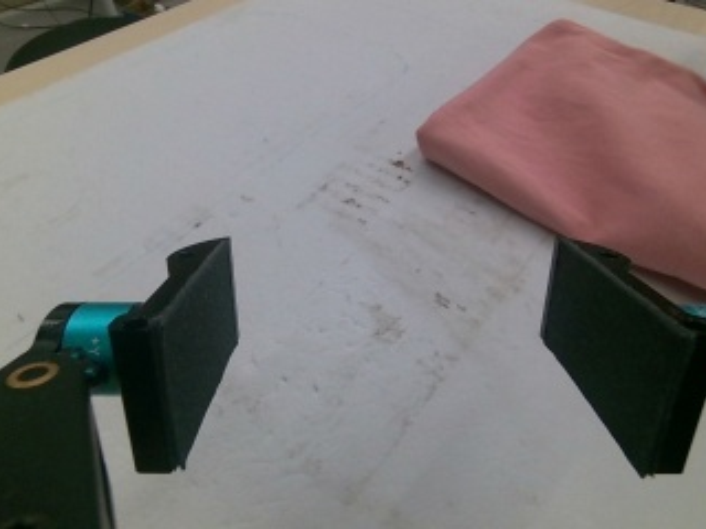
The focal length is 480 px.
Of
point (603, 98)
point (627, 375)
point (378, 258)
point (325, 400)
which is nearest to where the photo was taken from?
point (627, 375)

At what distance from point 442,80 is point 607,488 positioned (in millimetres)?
291

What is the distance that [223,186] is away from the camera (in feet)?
0.94

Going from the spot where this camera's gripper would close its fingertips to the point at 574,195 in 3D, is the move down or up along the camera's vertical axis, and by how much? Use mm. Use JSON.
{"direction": "up", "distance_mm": 45}

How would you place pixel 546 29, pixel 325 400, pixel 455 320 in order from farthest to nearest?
1. pixel 546 29
2. pixel 455 320
3. pixel 325 400

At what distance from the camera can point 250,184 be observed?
11.25 inches

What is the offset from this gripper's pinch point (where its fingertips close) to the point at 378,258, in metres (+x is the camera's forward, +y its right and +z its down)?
(0.135, 0.004, -0.010)

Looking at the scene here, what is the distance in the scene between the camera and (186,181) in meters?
0.29

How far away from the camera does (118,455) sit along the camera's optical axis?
184 mm

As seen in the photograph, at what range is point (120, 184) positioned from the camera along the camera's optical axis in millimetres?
287

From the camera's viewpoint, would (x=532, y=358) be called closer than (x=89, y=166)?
Yes

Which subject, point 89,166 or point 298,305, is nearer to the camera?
point 298,305

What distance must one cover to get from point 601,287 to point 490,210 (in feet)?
0.62

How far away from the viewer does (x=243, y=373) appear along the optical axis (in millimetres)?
206

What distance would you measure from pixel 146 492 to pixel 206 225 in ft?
0.45

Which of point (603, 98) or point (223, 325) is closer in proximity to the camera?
point (223, 325)

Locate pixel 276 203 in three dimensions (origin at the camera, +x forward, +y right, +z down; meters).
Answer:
(0.275, -0.044, -0.035)

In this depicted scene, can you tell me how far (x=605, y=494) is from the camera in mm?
176

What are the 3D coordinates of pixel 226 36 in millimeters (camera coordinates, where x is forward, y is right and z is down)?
(410, -109, -197)

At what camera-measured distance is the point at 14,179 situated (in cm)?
28.9

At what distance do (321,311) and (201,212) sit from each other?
9.7cm

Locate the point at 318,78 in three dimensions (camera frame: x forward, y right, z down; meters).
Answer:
(0.366, -0.026, -0.143)

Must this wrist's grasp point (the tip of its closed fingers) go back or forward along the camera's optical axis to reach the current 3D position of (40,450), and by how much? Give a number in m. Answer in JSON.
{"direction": "back", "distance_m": 0.060}

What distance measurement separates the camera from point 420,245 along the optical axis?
25.5 centimetres

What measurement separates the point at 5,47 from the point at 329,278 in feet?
7.17

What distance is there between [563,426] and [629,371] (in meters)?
0.12

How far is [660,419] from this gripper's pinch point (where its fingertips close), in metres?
0.06
